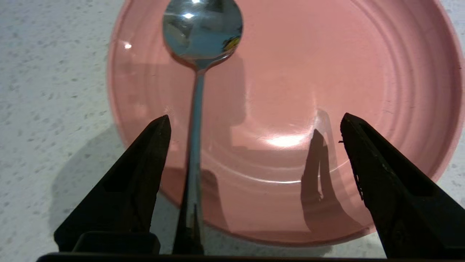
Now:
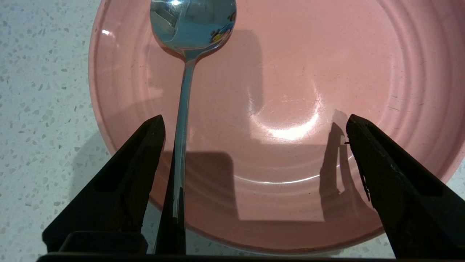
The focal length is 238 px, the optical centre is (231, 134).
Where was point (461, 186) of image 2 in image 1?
[451, 184]
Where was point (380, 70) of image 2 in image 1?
[374, 77]
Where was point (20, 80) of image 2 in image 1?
[30, 89]
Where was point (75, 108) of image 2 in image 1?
[86, 116]
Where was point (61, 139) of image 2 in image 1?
[72, 146]
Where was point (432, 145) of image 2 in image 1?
[424, 143]
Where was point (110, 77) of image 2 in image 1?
[125, 84]
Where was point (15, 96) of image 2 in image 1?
[24, 105]
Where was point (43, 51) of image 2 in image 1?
[54, 62]
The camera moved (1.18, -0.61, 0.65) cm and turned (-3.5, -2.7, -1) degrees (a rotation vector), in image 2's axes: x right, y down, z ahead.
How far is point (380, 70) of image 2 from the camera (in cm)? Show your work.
Match in image 1: (374, 77)
Lens distortion: small
Corrected for the turn = (374, 77) rotated by (3.5, 2.7, 1) degrees = (393, 62)
Disparity in x = 393 − 380 = 13 px
Pixels from centre = 393 − 231 = 162 px
Depth = (focal length × move right − pixels from centre × move ahead) / disparity = (238 × 1.18 − 162 × 0.65) / 13 = (280.84 − 105.3) / 13 = 175.54 / 13 = 13.5 cm
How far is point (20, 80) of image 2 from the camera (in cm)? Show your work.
Match in image 1: (30, 89)
Lens distortion: small
Corrected for the turn = (30, 89) rotated by (3.5, 2.7, 1) degrees = (47, 72)
Disparity in x = 47 − 20 = 27 px
Pixels from centre = 47 − 231 = -184 px
Depth = (focal length × move right − pixels from centre × move ahead) / disparity = (238 × 1.18 − (-184) × 0.65) / 27 = (280.84 − (-119.6)) / 27 = 400.44 / 27 = 14.8 cm
